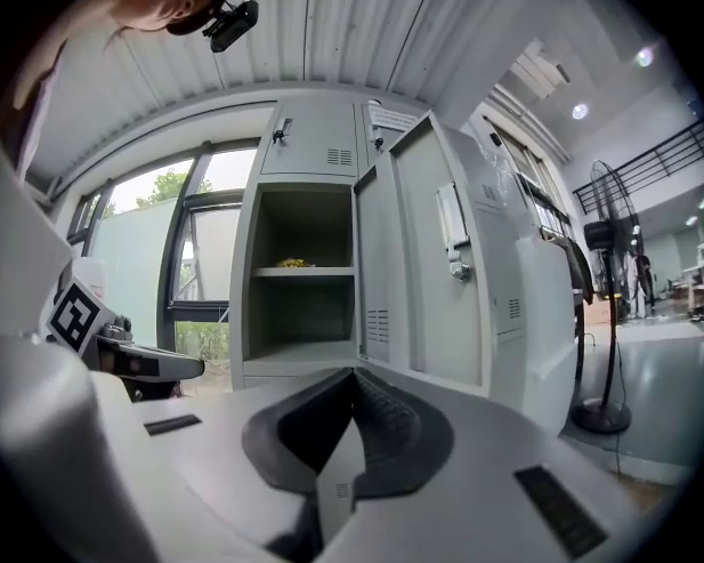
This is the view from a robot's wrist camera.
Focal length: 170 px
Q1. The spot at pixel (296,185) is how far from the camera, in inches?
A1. 15.7

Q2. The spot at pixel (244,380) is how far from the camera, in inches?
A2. 11.5

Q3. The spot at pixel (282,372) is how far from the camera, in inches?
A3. 12.2

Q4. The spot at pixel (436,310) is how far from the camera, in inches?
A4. 8.5

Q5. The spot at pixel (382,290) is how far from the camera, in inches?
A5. 12.4

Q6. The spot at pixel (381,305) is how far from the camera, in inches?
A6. 12.4

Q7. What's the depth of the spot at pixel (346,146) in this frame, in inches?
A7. 17.2

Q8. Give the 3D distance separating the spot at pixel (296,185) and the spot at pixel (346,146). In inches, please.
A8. 8.0

